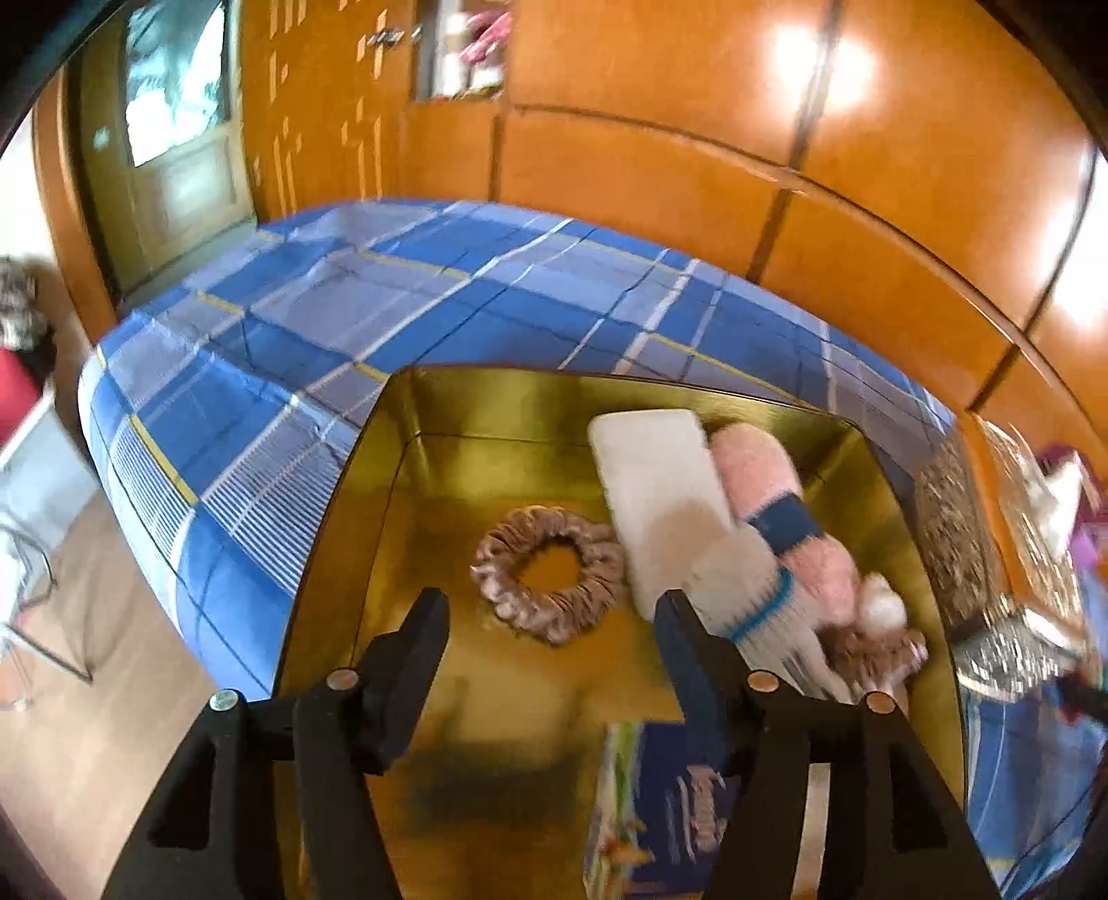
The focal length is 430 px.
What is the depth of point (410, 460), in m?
0.225
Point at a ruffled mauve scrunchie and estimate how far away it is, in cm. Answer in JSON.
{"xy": [555, 617], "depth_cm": 16.3}
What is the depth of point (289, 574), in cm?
17.9
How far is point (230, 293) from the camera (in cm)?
34.4
